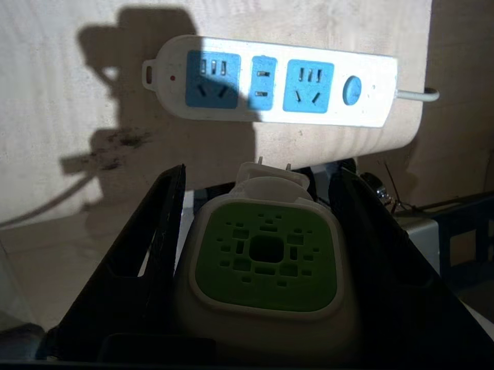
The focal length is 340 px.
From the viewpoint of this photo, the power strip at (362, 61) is 23.7 centimetres away.
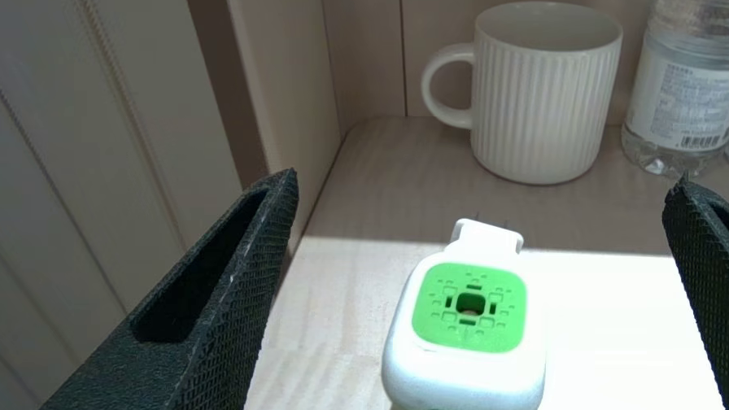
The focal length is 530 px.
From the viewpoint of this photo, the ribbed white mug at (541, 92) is 32.2 centimetres away.
